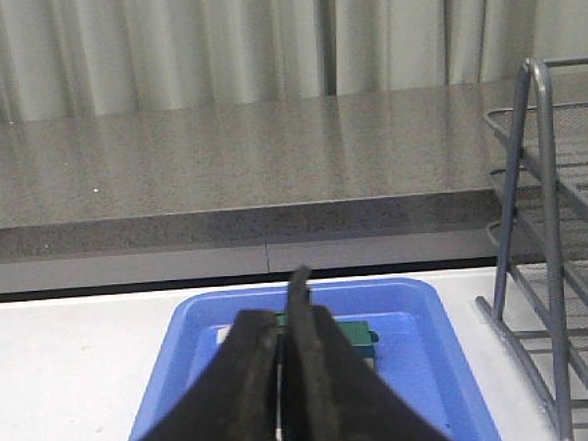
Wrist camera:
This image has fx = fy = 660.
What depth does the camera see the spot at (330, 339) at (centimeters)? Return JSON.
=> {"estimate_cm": 10.0}
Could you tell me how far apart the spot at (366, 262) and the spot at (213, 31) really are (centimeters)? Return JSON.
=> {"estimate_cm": 64.8}
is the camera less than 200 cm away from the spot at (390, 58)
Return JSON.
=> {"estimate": true}
